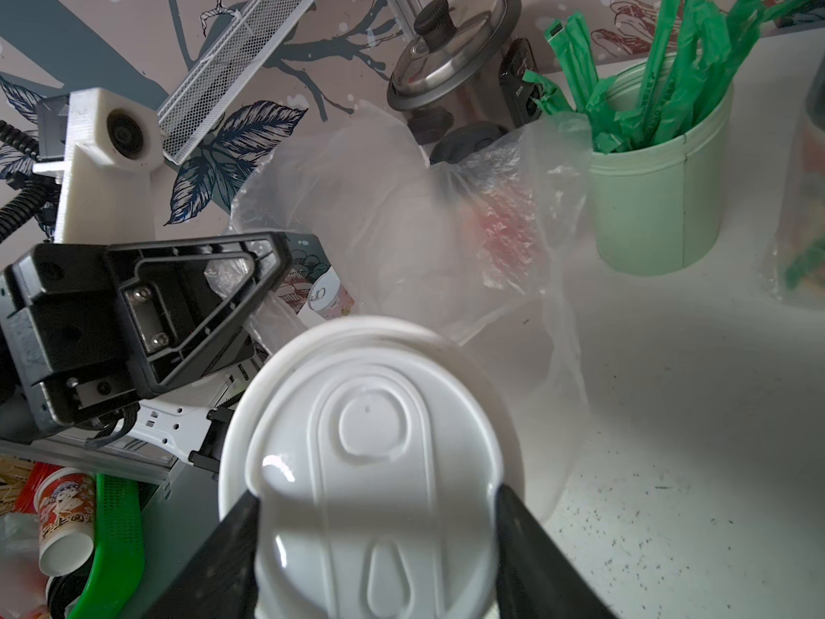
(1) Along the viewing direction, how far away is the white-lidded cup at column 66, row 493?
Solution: ~58.2 centimeters.
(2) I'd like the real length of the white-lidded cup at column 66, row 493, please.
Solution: ~17.0 centimeters.
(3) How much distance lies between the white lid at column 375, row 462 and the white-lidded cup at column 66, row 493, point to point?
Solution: ~76.2 centimeters.
